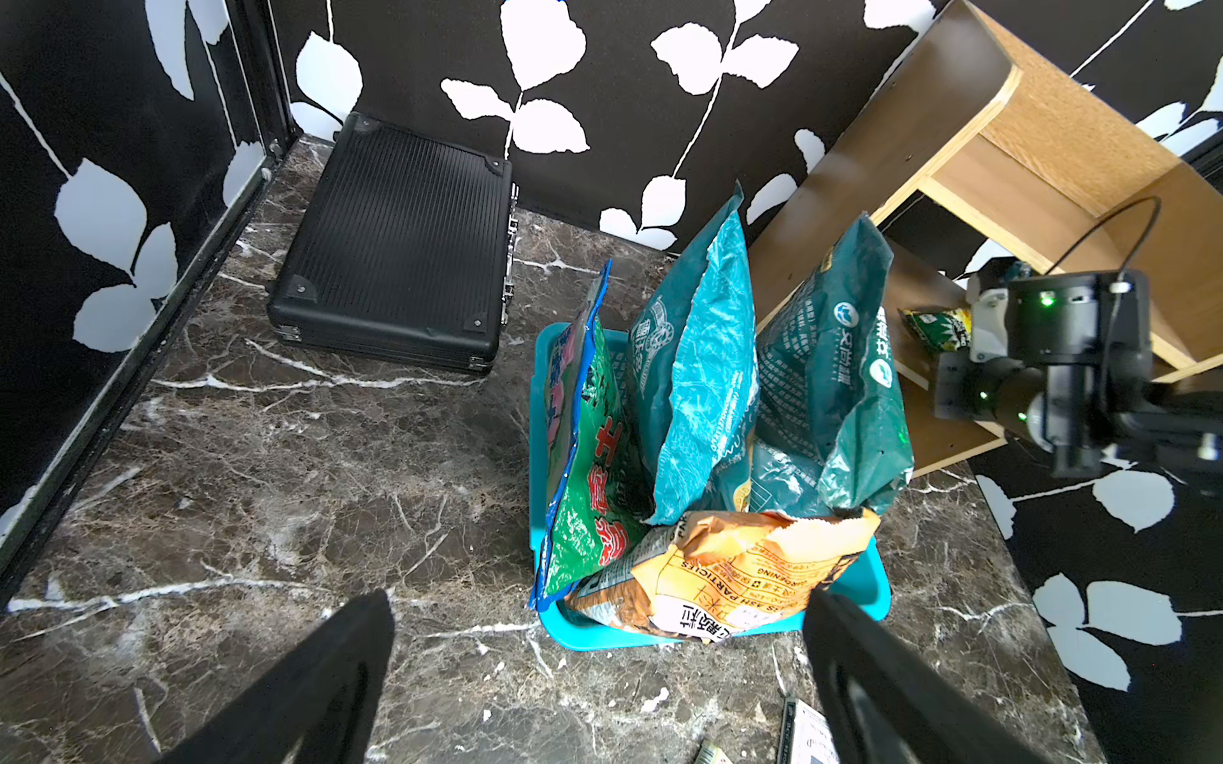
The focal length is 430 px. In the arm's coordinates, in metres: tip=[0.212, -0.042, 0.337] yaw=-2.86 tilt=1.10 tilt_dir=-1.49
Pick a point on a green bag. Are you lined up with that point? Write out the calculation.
Green bag: pixel (843, 441)
Going straight down, the gripper lands at: (455, 664)
Gap right in the image ≈ 0.182 m
Gap up in the image ≈ 0.100 m
Image right, in the arm's axes = (cos(yaw), sin(yaw)) = (cos(-2.86), sin(-2.86)) = (-0.961, -0.278)
Image up, in the arm's axes = (-sin(yaw), cos(yaw)) = (0.278, -0.961)
Move = gap right · image right + gap up · image up = 0.182 · (-0.961, -0.278) + 0.100 · (0.278, -0.961) = (-0.147, -0.147) m
New position = tip + move = (0.212, -0.042) + (-0.147, -0.147) = (0.065, -0.189) m
Length of the move = √((-0.147)² + (-0.147)²) = 0.208 m
Lined up (within 0.02 m)? 0.208 ≥ 0.02, so no
